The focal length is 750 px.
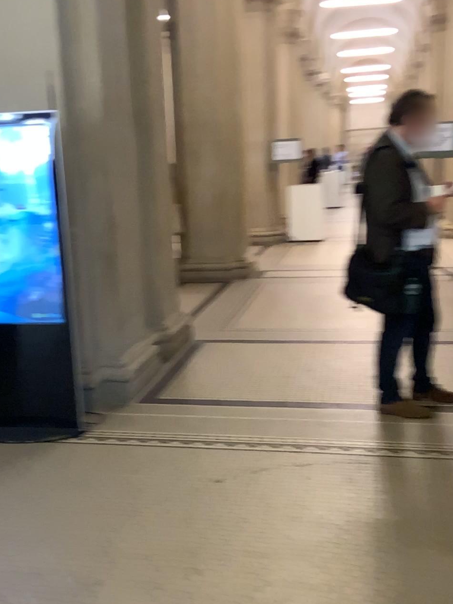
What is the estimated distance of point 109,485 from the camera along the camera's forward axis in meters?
3.62

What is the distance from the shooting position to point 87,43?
4.64 m

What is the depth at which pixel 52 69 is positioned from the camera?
14.9 feet

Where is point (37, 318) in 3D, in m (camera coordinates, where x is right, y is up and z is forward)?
(-1.08, -0.09, 4.27)

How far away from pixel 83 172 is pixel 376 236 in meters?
1.84

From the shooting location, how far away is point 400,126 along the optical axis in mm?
4265

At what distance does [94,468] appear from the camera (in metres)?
3.85

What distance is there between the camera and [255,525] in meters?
3.18

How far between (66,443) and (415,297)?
83.2 inches

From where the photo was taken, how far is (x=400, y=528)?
311cm

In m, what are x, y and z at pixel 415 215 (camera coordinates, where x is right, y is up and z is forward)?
(1.01, 0.46, 4.10)

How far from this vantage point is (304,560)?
9.45ft

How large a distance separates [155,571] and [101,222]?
8.74 ft

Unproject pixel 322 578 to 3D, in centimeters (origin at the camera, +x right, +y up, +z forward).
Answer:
(35, -102, 275)

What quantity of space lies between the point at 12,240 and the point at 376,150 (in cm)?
208

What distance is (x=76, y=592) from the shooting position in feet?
8.87
